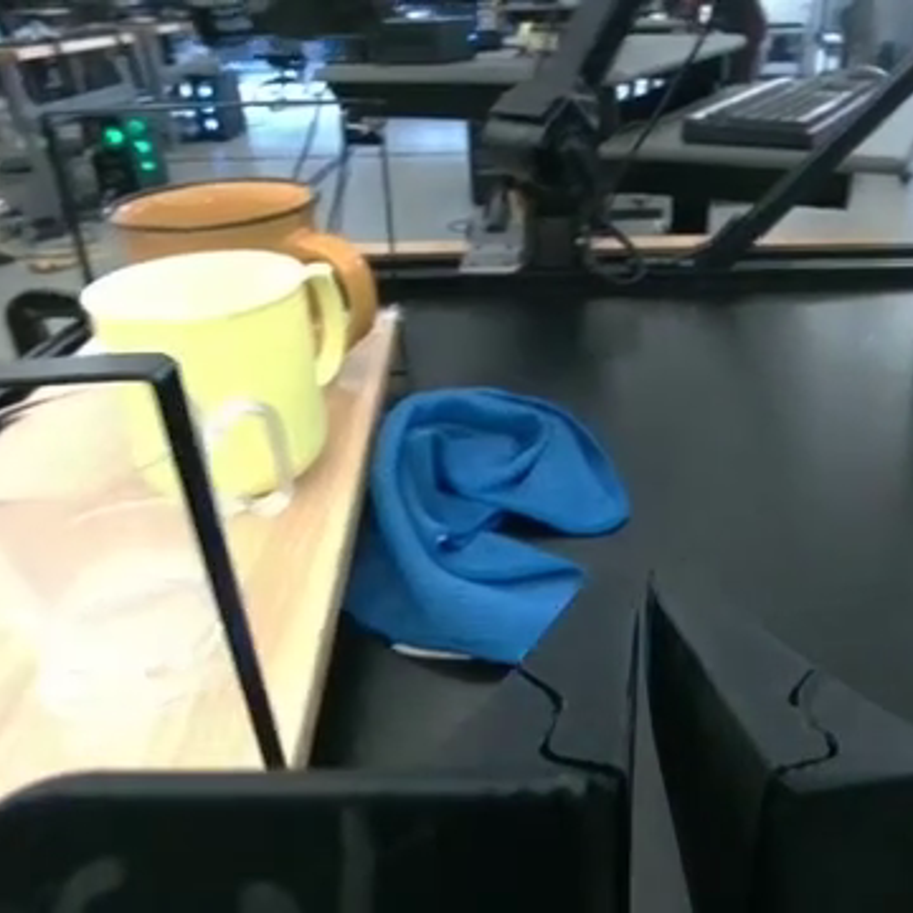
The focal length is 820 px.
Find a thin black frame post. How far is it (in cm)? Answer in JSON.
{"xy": [97, 369], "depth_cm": 15.7}
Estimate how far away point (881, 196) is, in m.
0.839
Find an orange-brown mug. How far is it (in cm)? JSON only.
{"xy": [249, 214], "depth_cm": 42.2}
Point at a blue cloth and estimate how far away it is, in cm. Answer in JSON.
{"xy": [488, 457], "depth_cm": 45.0}
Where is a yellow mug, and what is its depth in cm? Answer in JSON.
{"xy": [211, 308], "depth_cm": 31.3}
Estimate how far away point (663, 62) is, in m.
1.095
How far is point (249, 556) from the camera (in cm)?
32.1
